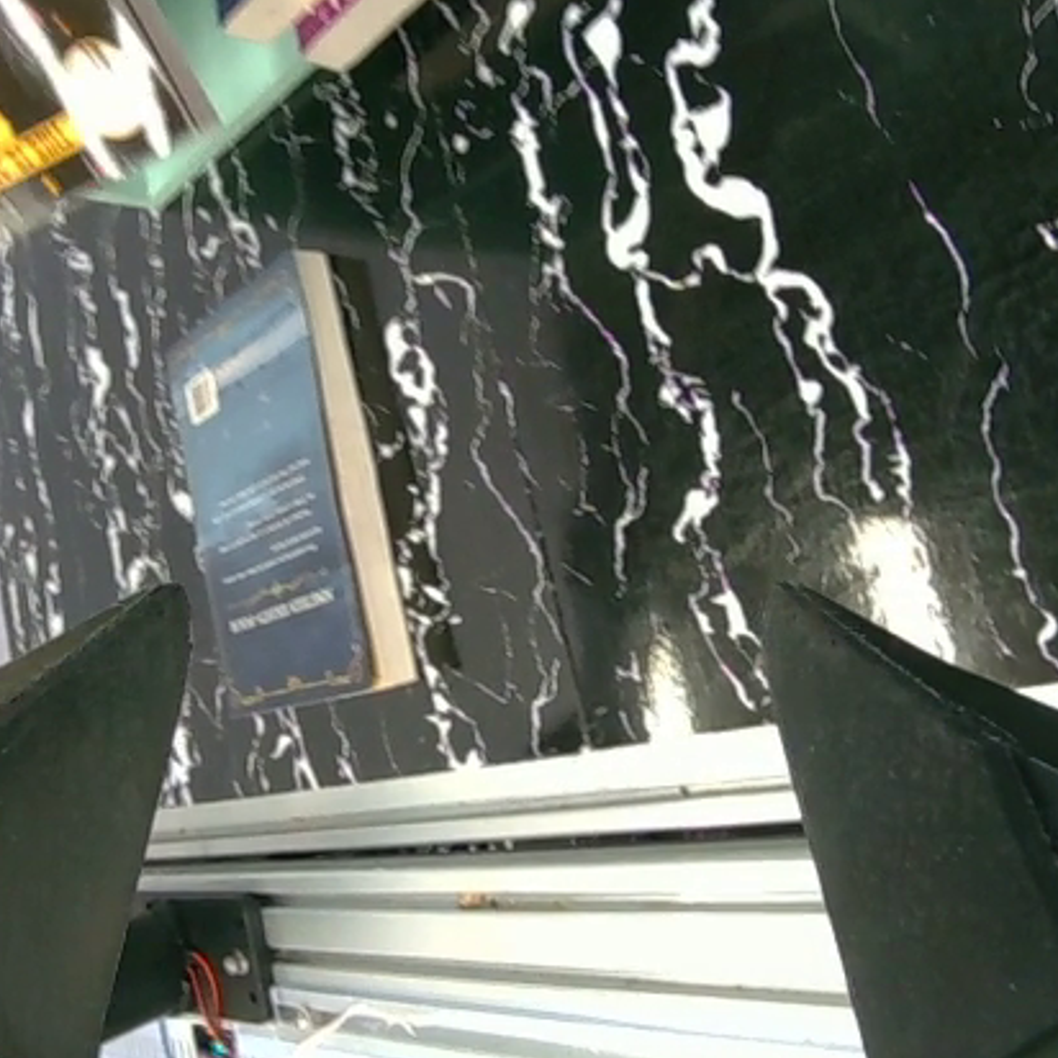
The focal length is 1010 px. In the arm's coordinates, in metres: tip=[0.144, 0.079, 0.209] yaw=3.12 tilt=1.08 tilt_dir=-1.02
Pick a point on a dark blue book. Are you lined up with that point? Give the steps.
Dark blue book: at (296, 553)
Going straight down, the gripper lands at: (972, 531)
Offset right in the picture ≈ -0.306 m
Offset up in the picture ≈ -0.025 m
Picture right, in the arm's axes = (cos(yaw), sin(yaw)) = (cos(3.12), sin(3.12)) = (-1.000, 0.022)
Picture up, in the arm's axes = (-sin(yaw), cos(yaw)) = (-0.022, -1.000)
Move = offset right × picture right + offset up × picture up = -0.306 × (-1.000, 0.022) + (-0.025) × (-0.022, -1.000) = (0.307, 0.018) m
Target = tip + move = (0.144, 0.079) + (0.307, 0.018) = (0.451, 0.097) m
Distance to move = √(0.307² + 0.018²) = 0.308 m
Lined up (within 0.02 m)? 0.308 ≥ 0.02, so no
